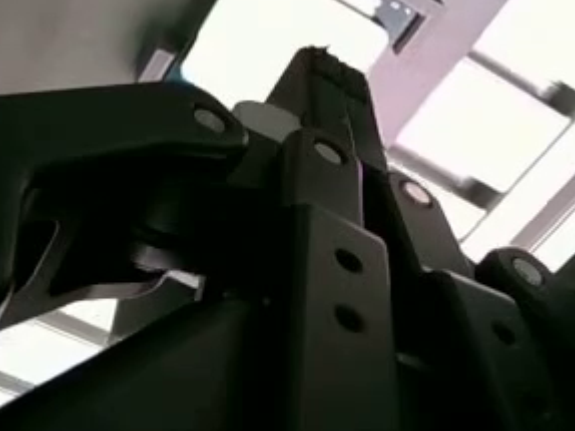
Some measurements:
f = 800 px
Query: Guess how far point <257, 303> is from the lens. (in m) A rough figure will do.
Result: 0.09 meters
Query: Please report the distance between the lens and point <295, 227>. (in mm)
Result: 99 millimeters
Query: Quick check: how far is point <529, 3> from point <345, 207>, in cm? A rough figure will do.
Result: 13 centimeters
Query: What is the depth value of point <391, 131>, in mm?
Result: 234 millimeters
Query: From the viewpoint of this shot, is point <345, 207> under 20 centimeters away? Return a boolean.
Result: true
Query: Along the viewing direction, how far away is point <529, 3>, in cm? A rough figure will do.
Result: 22 centimeters
